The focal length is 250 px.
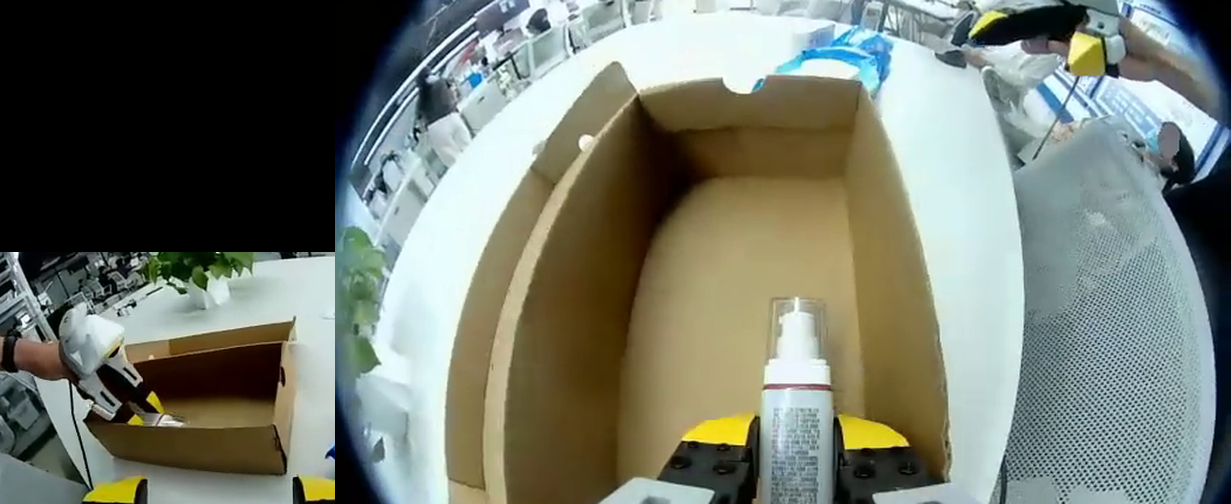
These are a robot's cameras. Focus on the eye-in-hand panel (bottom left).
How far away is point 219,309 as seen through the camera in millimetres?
760

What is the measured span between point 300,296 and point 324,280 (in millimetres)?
140

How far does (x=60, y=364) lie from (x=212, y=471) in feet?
0.81

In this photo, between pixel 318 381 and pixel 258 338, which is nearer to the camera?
pixel 318 381

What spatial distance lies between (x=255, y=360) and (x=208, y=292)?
500mm

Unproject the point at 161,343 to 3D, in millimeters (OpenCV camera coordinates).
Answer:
(-16, -79, 559)

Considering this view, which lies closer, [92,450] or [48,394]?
[92,450]

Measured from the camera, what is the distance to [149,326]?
93.6 cm

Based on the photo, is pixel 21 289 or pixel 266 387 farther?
pixel 21 289

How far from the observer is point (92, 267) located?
5.63 metres

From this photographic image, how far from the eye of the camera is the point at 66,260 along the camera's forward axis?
531.2 centimetres

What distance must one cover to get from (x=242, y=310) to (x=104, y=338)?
0.51 m

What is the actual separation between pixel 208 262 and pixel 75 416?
57.7 centimetres

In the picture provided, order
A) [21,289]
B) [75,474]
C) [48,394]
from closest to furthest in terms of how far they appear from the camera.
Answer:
[48,394], [75,474], [21,289]

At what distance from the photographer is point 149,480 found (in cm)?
34.0

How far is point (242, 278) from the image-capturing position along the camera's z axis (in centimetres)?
96.4

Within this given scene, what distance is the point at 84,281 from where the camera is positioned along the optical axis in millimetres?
5641

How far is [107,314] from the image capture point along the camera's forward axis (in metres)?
1.61

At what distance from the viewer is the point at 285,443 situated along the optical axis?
24.1 centimetres

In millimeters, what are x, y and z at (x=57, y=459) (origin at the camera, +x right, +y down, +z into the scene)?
(-994, 699, 1928)

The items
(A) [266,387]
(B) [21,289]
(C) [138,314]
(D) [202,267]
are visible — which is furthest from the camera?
(B) [21,289]

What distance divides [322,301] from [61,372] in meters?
0.60

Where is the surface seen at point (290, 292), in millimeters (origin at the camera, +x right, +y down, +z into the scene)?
(365, -263, 648)
